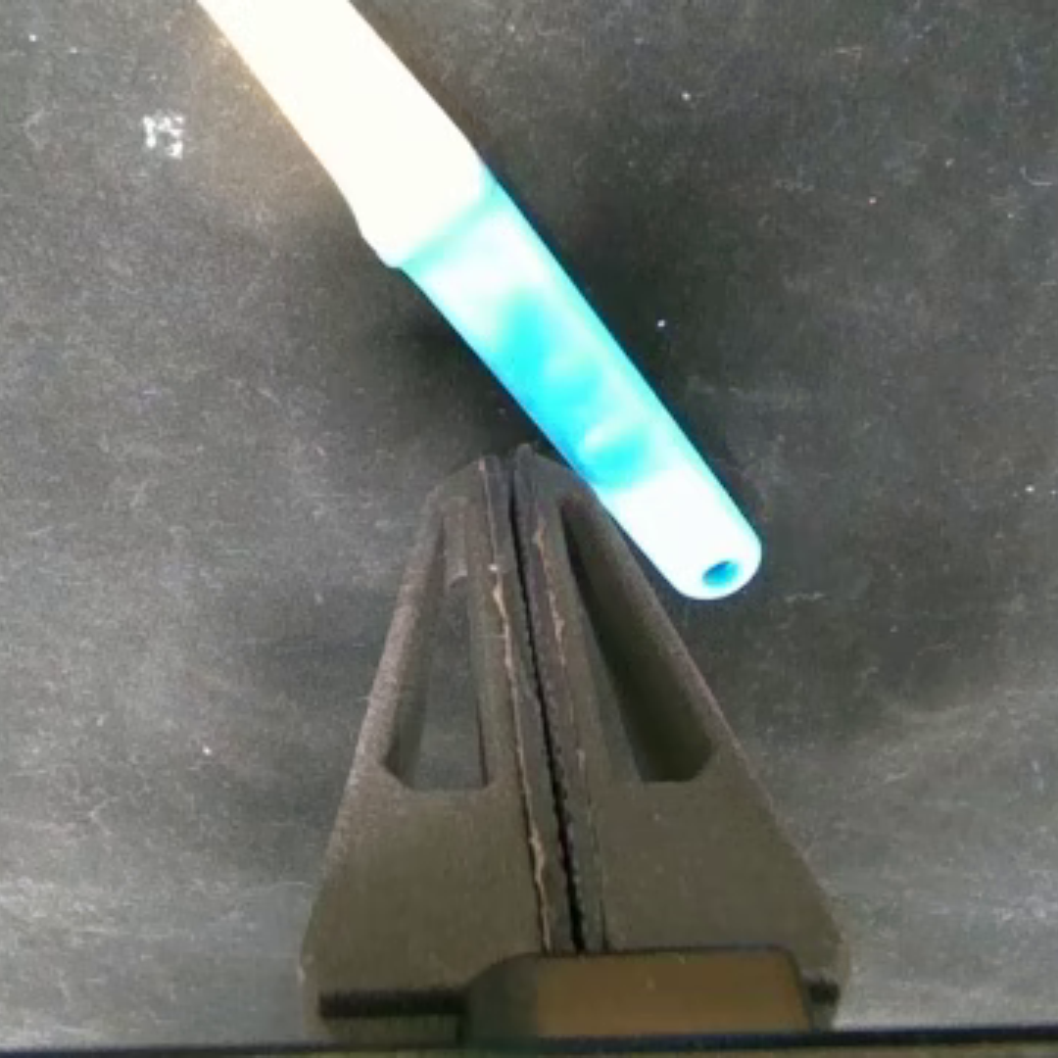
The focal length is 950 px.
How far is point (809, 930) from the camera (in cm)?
7.2
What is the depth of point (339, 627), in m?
0.142
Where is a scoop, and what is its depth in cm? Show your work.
Pixel: (515, 280)
Endpoints: (441, 316), (542, 240)
Apparent span = sqrt((542 - 441)**2 + (316 - 240)**2) = 126 px
True span ~ 1.4 cm
Depth = focal length * true span / apparent span = 950 * 1.4 / 126 = 10.6 cm
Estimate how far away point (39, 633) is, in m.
0.141
